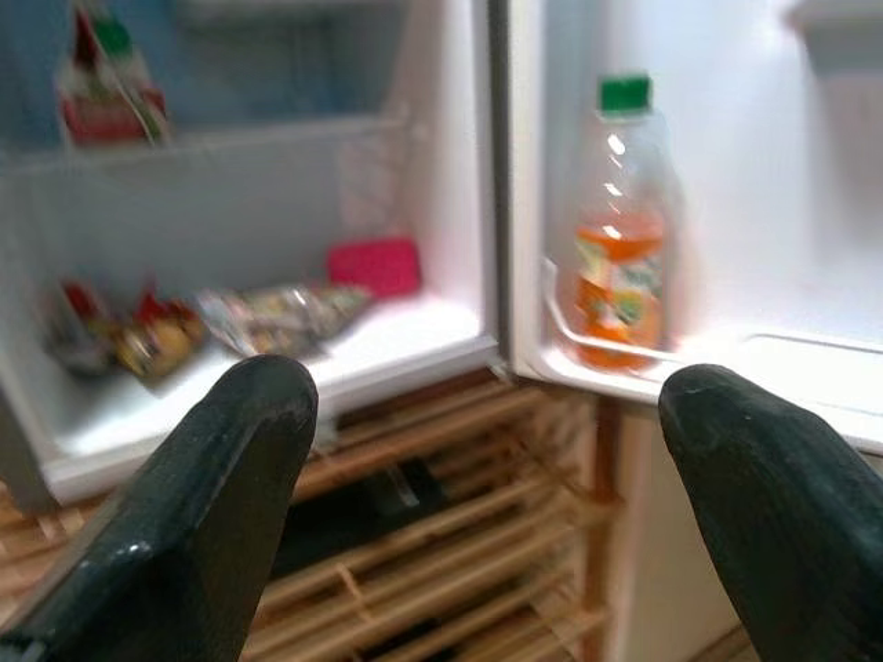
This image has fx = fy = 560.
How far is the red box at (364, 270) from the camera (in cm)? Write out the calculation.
Real size ~ 9.8 cm
Edge pixels: (328, 273), (420, 266)
Size in the image = sqrt((420 - 328)**2 + (273 - 266)**2) = 92 px
Distance from the camera = focal length * real size / size in the image = 560 * 9.8 / 92 = 59.7 cm
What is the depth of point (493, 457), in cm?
68.9
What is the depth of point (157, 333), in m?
0.462
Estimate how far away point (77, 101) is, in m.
0.421
